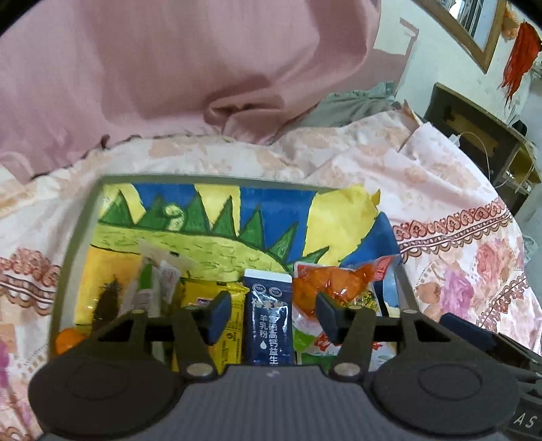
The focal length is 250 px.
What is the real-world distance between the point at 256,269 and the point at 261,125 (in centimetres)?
34.3

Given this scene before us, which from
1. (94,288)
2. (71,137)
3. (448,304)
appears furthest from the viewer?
(71,137)

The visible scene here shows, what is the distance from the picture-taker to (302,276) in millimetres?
243

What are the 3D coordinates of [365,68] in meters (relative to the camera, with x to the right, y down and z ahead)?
(0.259, -0.476, 0.566)

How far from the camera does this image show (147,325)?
81 mm

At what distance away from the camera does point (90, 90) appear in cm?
33.6

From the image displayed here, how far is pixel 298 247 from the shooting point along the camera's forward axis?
291 millimetres

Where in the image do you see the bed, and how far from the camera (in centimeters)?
(440, 190), 33.7 centimeters

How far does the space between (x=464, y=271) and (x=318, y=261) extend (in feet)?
0.772

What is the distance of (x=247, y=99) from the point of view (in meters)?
0.426

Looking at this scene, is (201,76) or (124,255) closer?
(124,255)

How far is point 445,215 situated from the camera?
0.346 m

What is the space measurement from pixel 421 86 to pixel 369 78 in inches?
10.13

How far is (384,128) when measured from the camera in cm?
46.3

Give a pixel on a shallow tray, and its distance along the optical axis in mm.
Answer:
(81, 217), 210 mm

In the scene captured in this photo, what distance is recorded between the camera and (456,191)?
32.9cm

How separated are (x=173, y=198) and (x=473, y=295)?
43.2 cm

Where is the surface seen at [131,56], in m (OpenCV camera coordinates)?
(-0.258, -0.323, 0.311)

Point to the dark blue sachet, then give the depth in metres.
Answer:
(269, 319), 0.198 metres

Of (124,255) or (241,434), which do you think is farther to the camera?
(124,255)
